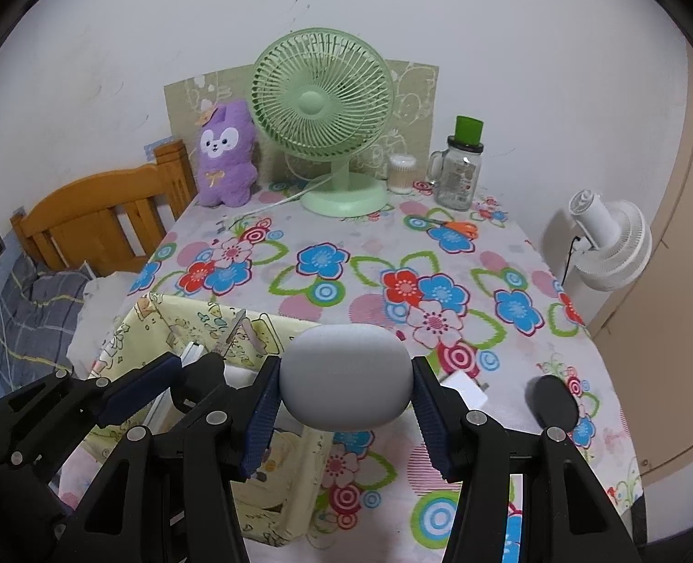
Operator: Point (284,341) or the grey egg-shaped case at (346,379), which one's closer?
Robot: The grey egg-shaped case at (346,379)
Operator: Between point (383,533) and point (495,285), what's closest to the camera?
Robot: Point (383,533)
Operator: Check whether the distance from the camera to point (126,308) exceeds 74cm.
Robot: No
Operator: Which is farther away in this picture, point (523,282) or point (370,503)?
Robot: Point (523,282)
